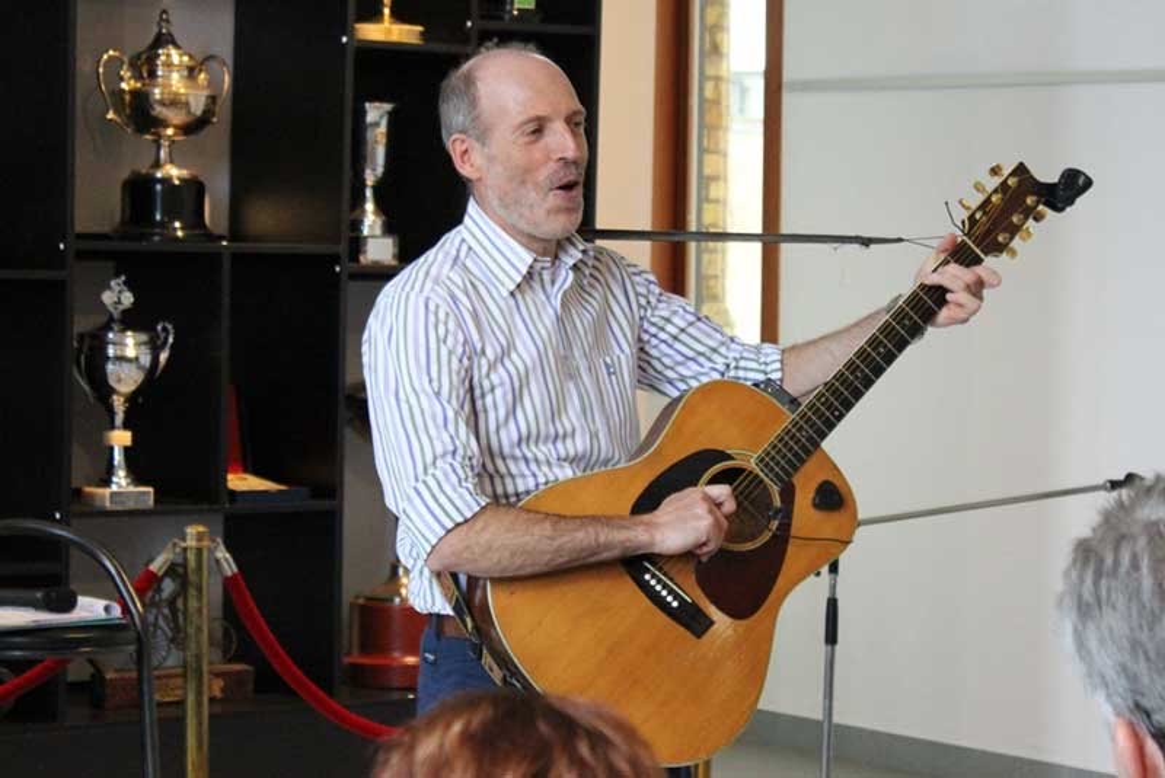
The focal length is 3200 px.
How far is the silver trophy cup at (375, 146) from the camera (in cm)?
724.4
